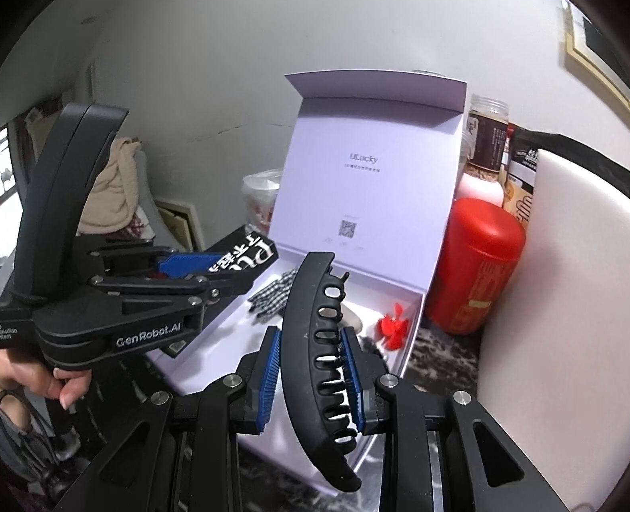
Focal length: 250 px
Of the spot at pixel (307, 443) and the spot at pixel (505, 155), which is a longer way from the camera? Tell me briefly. Farther: the spot at pixel (505, 155)
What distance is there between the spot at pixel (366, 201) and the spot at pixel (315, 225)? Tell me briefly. Straight line: 0.073 m.
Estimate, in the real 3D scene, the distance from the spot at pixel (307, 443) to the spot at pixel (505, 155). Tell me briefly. Around 0.400 m, point to point.
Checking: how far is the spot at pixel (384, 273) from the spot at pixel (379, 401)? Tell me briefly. Just about 0.217 m.
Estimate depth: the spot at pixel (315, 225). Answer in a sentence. The depth is 0.313 m.
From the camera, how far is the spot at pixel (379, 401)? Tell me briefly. Somewhere near 0.072 m.
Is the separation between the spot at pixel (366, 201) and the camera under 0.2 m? no
